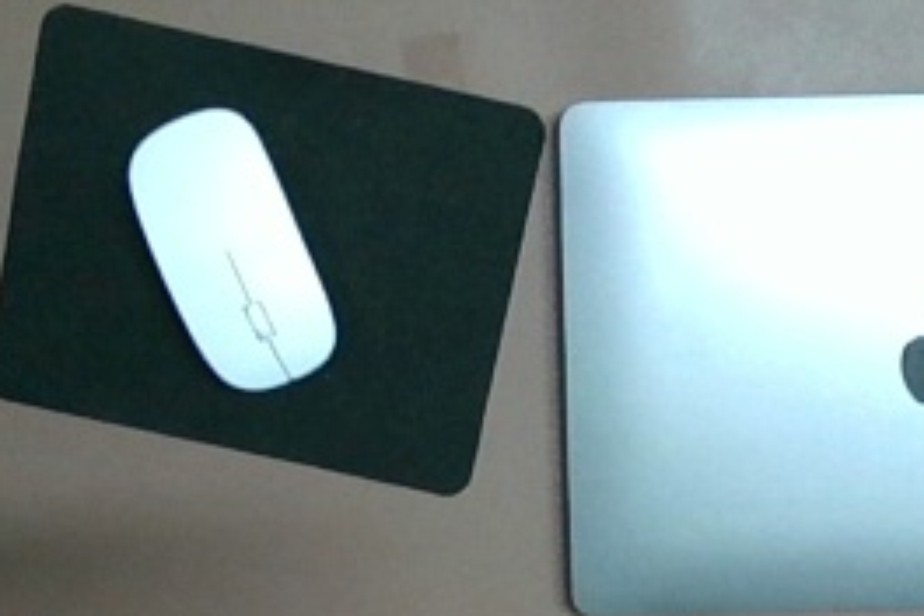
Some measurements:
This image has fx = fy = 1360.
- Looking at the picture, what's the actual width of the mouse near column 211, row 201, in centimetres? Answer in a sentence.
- The estimated width of the mouse near column 211, row 201 is 5cm.
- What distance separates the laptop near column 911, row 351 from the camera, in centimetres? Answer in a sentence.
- From the lens, the laptop near column 911, row 351 is about 56cm away.
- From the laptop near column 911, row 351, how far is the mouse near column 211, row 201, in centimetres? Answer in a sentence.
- The real-world distance between the laptop near column 911, row 351 and the mouse near column 211, row 201 is approximately 29cm.
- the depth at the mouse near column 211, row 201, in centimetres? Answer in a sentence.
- The depth of the mouse near column 211, row 201 is 53cm.
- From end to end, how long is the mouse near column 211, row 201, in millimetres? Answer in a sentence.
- Lengthwise, the mouse near column 211, row 201 comes in at around 110mm.
